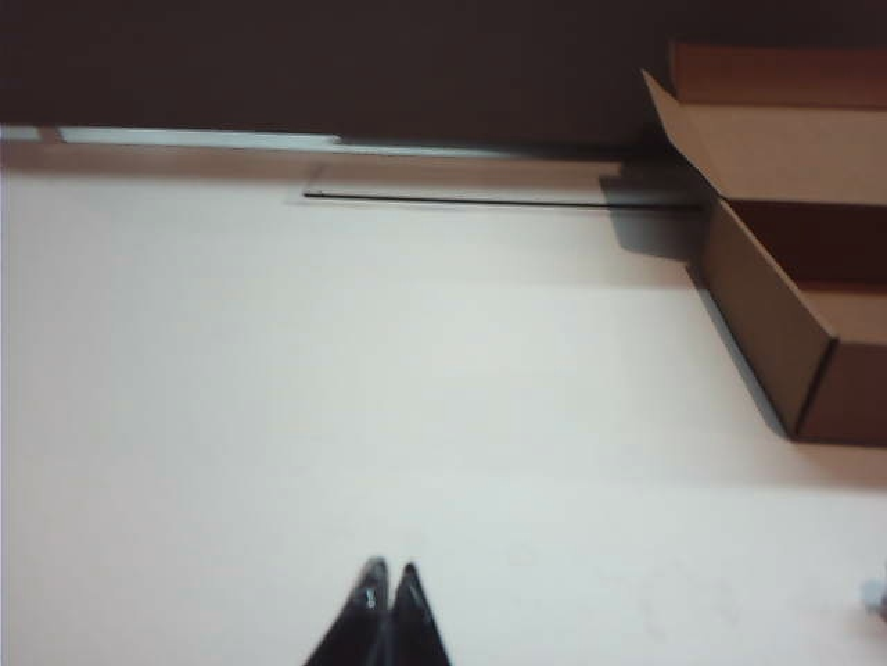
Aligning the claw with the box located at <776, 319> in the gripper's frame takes 183 millimetres right and 81 millimetres down.
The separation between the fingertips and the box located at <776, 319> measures 315 millimetres.
